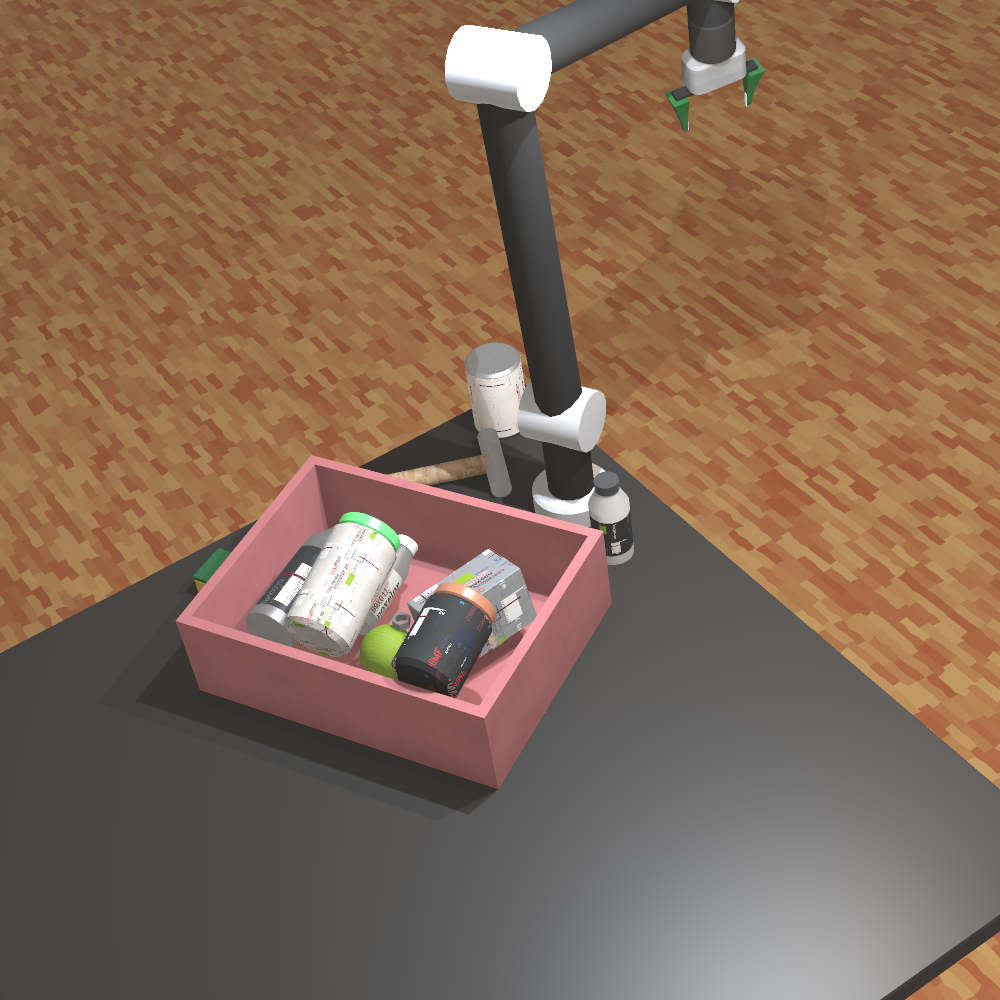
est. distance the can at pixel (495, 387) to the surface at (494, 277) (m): 1.74
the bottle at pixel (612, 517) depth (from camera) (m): 2.17
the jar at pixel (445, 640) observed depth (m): 1.95
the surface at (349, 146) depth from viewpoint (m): 4.55
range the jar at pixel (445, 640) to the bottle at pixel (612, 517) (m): 0.32
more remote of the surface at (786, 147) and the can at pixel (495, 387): surface at (786, 147)
